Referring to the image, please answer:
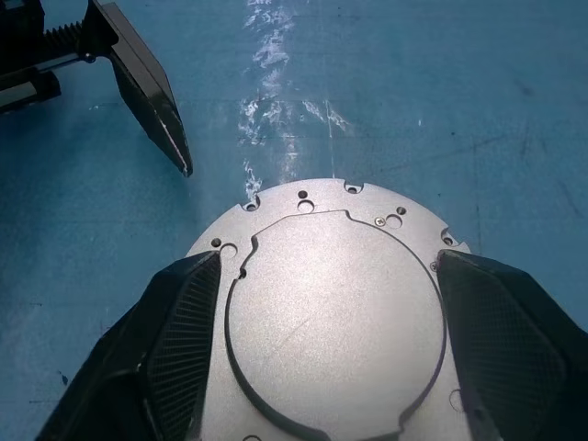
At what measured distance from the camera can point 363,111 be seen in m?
0.19

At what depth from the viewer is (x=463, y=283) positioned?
0.09 m

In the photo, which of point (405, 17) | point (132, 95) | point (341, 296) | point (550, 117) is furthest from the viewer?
point (405, 17)

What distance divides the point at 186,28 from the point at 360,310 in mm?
211

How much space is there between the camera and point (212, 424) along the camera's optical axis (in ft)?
0.26

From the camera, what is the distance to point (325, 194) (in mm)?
119

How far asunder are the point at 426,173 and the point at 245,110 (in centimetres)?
9.5

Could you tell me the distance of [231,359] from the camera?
0.09 metres

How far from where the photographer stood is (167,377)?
65 millimetres

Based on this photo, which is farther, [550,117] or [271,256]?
[550,117]

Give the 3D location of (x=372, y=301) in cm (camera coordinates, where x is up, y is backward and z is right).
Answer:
(-2.1, -9.5, 2.2)

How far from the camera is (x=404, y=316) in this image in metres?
0.09

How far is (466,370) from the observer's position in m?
0.08

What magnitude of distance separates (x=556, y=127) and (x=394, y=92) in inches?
3.27

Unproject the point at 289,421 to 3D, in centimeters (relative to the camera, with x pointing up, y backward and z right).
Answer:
(-4.3, -7.7, 0.0)

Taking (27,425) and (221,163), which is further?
(221,163)

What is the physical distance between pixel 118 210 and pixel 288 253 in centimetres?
9.0

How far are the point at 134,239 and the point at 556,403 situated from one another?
14.0cm

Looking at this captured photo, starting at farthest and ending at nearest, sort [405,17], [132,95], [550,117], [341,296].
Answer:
[405,17] → [550,117] → [132,95] → [341,296]

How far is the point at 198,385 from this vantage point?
0.261 feet

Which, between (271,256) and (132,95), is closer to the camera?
(271,256)

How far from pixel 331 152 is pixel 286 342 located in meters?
0.11

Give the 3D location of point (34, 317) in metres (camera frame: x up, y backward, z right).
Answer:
(-0.034, -0.129, -0.092)
